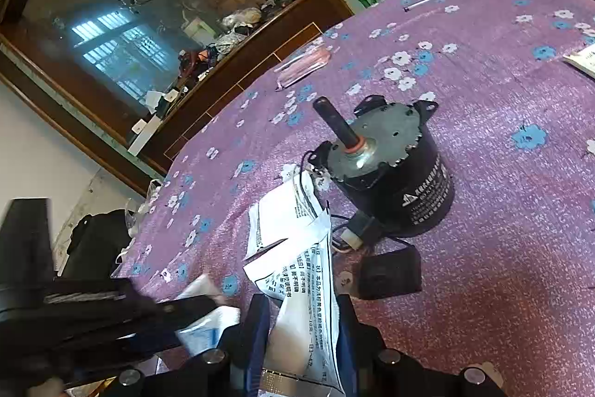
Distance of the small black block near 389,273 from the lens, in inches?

5 in or so.

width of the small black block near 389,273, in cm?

Best guess: 2 cm.

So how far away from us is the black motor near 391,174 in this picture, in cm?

I'd say 12 cm.

